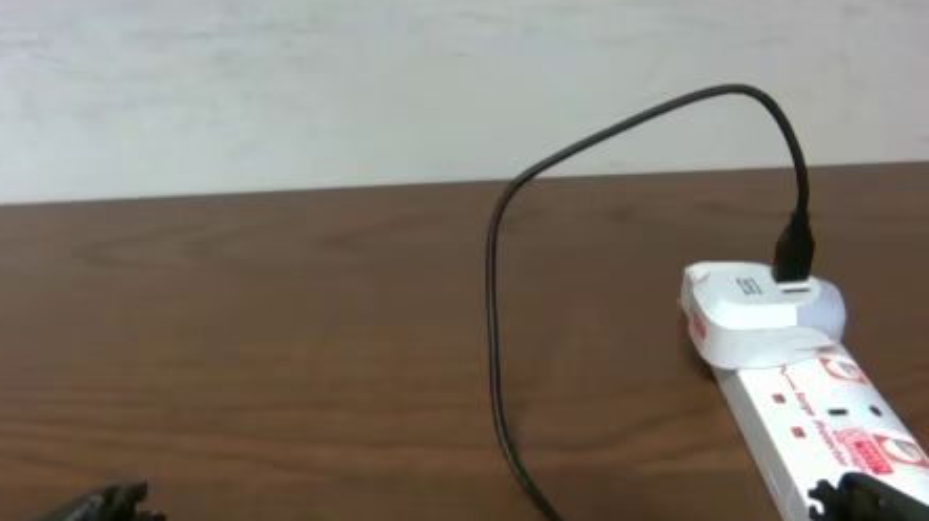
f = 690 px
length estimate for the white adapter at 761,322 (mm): 74
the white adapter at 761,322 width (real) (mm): 52
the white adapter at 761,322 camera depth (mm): 327
